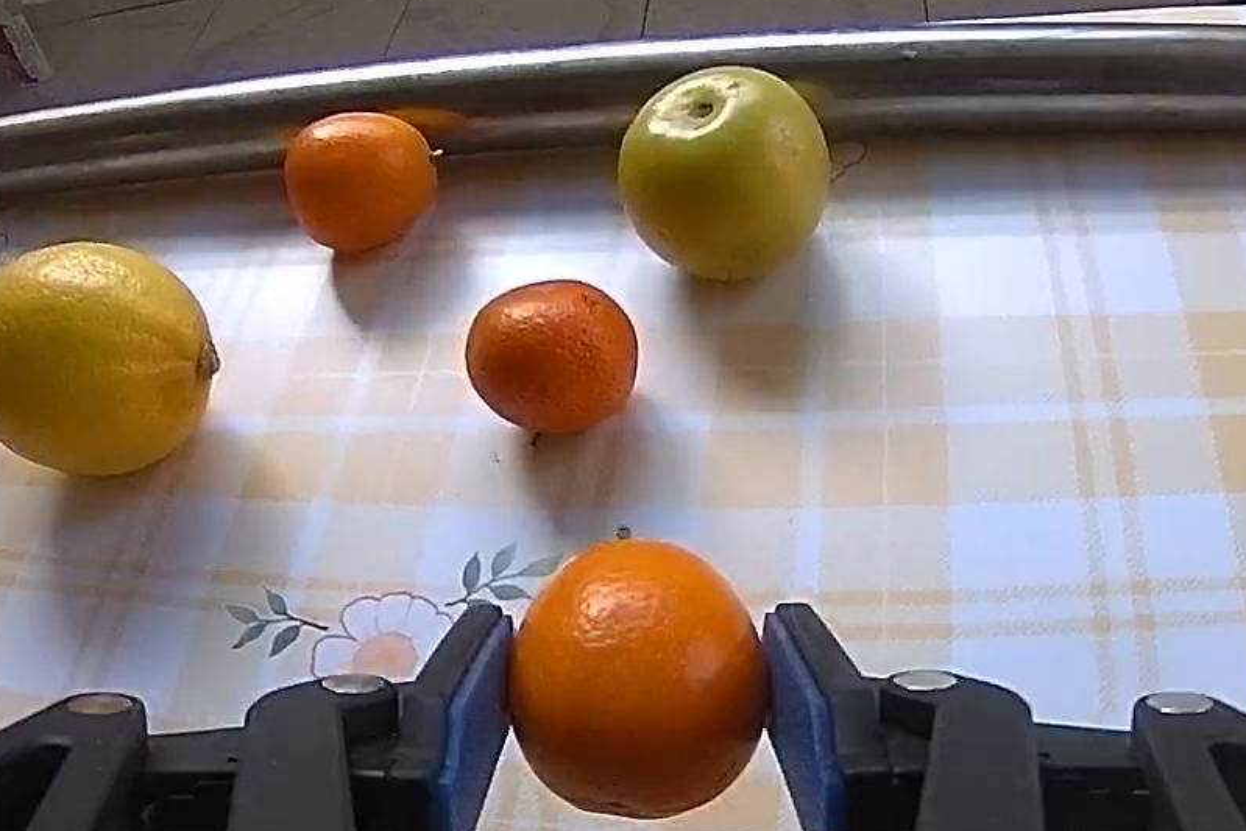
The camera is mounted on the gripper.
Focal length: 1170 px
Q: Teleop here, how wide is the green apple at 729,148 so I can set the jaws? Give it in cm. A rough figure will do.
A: 5 cm.
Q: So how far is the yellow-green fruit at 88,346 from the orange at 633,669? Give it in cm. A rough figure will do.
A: 16 cm.
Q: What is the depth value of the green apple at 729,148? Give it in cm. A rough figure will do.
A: 24 cm.
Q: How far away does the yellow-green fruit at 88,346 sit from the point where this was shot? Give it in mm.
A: 231 mm.
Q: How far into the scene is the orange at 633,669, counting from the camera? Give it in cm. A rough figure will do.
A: 12 cm.
